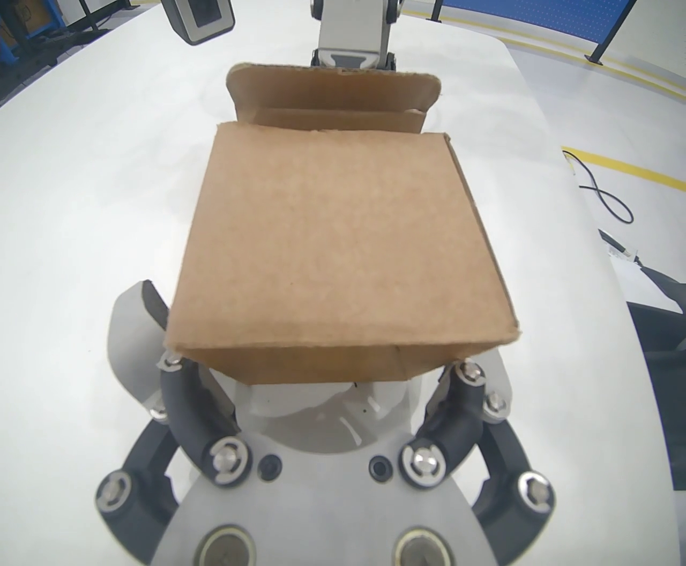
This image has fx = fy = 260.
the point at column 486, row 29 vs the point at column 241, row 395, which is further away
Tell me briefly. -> The point at column 486, row 29 is further.
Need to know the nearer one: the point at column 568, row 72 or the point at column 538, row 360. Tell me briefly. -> That would be the point at column 538, row 360.
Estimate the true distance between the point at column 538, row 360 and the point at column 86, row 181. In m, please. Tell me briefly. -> About 0.308 metres, straight-line.
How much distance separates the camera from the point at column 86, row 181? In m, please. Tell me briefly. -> Somewhere near 0.170 metres.
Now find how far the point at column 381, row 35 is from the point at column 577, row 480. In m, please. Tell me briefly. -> Around 0.242 metres, point to point.
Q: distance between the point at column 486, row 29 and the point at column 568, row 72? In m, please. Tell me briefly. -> About 0.811 metres, straight-line.
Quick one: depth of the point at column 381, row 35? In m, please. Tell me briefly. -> It's about 0.131 metres away.
